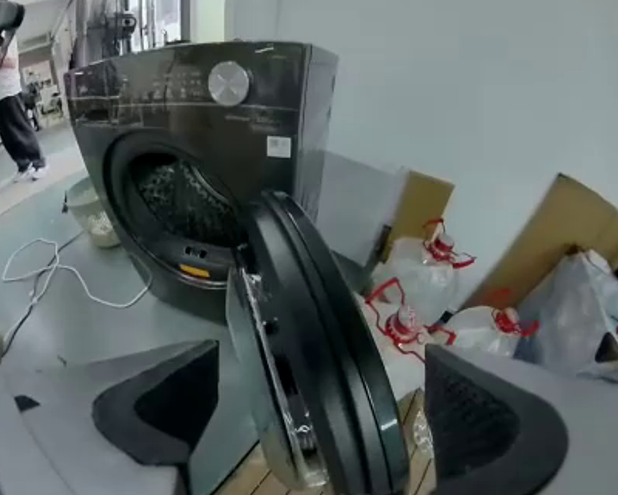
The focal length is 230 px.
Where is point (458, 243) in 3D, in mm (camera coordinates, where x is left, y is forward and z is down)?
(-718, 1007, -11)

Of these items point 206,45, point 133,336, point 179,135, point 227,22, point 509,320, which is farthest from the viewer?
point 227,22

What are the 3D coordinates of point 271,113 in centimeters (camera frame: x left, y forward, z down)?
(5.9, 32.1, -20.3)

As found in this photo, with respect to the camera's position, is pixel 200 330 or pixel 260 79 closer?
pixel 260 79

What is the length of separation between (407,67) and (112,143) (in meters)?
1.003

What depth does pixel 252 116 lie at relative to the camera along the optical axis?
0.326 metres

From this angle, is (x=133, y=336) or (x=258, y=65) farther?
(x=133, y=336)

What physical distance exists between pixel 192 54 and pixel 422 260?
2.583 feet

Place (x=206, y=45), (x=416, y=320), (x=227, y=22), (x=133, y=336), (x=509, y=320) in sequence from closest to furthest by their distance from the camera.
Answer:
(x=206, y=45), (x=416, y=320), (x=509, y=320), (x=133, y=336), (x=227, y=22)

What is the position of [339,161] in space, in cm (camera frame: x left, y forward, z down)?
(-12.0, 88.2, -34.1)

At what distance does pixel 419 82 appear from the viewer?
28.65 inches

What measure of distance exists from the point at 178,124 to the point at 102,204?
1.527ft

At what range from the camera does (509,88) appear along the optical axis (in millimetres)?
558

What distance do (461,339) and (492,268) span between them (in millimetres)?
518

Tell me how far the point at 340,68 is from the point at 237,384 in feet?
4.327

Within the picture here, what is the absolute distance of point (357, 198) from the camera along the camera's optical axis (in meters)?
0.944

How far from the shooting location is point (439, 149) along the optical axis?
83.3cm

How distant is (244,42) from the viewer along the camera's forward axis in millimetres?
255

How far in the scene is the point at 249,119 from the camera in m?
0.330

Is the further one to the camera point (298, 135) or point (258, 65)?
point (298, 135)

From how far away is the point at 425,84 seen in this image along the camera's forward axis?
71.9 centimetres

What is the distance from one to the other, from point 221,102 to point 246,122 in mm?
50

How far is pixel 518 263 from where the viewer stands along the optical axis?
85.7 cm
